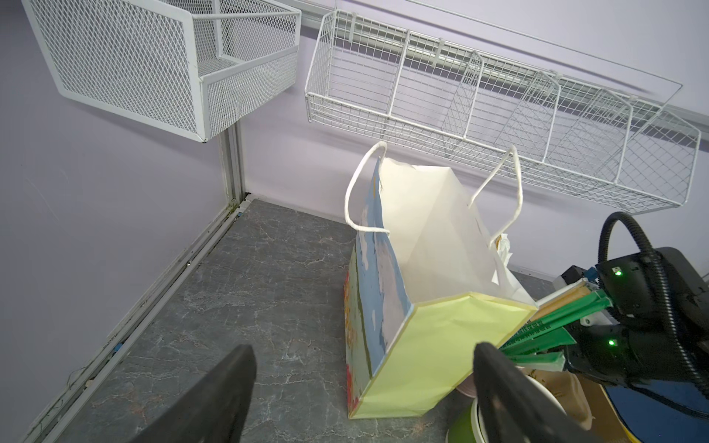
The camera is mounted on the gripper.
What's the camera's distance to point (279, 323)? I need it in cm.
41.6 cm

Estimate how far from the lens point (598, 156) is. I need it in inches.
18.9 in

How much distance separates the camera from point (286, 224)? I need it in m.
0.586 m

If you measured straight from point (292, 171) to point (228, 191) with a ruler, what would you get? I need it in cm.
17.2 cm

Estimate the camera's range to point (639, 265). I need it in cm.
27.8 cm

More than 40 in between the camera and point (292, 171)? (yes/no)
No

